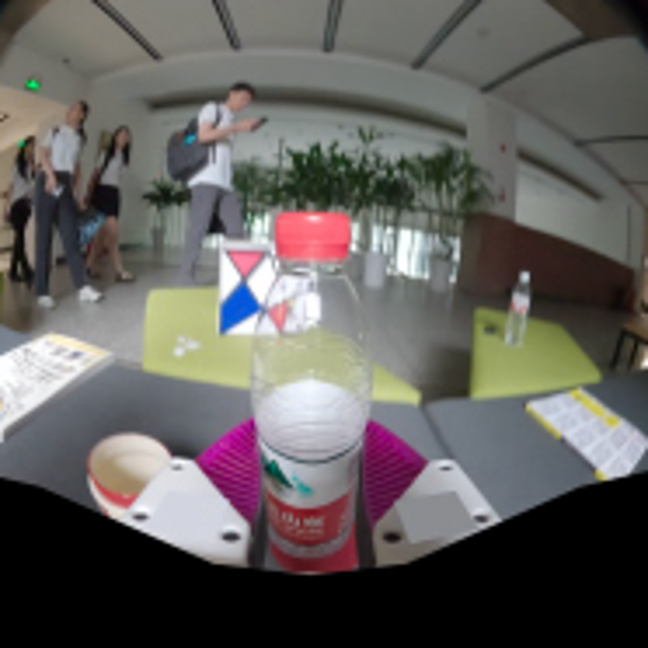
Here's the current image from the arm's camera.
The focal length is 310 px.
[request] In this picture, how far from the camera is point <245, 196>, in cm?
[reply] Around 528.9 cm.
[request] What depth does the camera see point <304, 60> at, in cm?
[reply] Around 284.1 cm.
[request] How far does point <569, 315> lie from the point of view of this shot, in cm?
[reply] Around 328.8 cm.
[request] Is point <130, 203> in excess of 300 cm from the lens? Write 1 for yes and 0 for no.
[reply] 1
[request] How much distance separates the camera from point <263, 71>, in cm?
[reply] Around 314.3 cm.
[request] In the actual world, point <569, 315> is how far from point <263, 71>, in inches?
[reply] Around 222.0 in.
